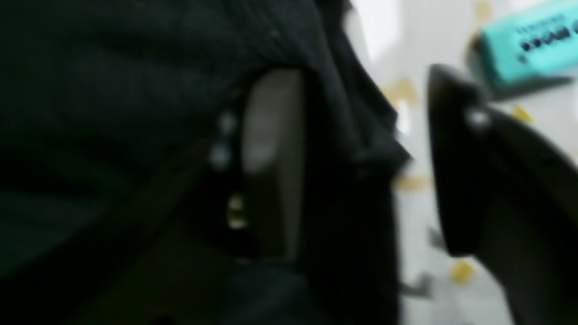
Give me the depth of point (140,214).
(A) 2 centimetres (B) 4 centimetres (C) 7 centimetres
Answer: C
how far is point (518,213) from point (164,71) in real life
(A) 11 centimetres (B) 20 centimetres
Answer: A
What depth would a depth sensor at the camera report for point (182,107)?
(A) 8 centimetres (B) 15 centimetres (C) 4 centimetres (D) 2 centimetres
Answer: B
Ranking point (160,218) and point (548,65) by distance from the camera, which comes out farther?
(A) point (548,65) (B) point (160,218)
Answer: A
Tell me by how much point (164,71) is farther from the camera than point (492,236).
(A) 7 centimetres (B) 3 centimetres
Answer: A
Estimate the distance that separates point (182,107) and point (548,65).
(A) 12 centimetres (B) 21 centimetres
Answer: A
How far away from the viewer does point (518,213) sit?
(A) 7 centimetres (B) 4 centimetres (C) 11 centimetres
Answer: A
